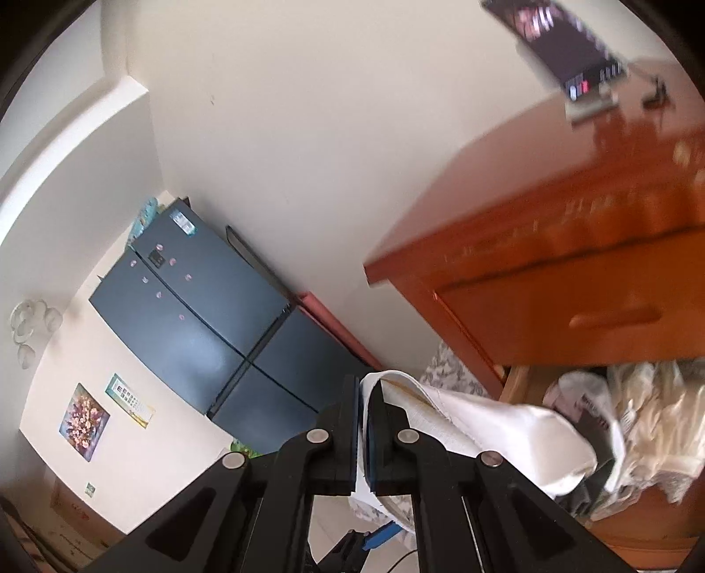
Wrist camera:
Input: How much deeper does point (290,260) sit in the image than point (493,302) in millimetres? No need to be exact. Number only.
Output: 1046
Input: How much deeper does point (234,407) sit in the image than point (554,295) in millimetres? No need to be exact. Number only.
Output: 1059
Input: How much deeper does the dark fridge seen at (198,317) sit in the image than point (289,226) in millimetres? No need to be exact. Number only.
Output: 163
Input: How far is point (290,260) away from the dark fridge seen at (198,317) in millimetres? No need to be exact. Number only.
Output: 580
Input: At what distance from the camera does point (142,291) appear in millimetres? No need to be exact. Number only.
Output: 1113
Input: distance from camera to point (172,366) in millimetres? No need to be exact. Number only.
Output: 1154
